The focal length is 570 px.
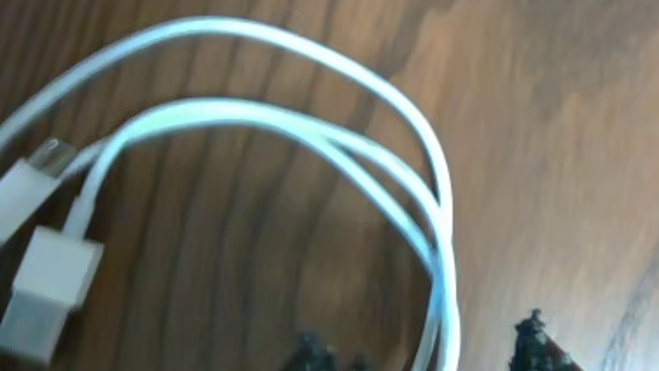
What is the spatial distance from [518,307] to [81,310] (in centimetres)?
9.7

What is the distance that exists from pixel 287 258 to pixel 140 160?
0.133 ft

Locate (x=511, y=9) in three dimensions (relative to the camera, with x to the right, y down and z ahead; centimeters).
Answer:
(4.5, -4.3, 13.4)

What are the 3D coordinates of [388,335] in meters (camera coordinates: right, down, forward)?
(0.014, 0.033, 0.126)

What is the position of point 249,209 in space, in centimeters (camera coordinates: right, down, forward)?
(-1.8, 0.5, 13.3)

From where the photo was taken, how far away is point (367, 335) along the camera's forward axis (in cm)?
12.7

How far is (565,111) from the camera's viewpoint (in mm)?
130

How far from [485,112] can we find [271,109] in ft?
0.163

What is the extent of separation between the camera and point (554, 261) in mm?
126

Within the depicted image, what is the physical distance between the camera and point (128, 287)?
0.132 m

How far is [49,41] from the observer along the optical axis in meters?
0.142

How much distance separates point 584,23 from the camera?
0.132 metres

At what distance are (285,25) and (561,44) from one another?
0.220 feet

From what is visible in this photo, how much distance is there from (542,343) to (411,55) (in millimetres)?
76

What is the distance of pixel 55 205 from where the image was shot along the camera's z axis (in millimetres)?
135

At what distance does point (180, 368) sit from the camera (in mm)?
130

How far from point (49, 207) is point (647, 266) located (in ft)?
0.448

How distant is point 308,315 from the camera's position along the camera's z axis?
12.9cm
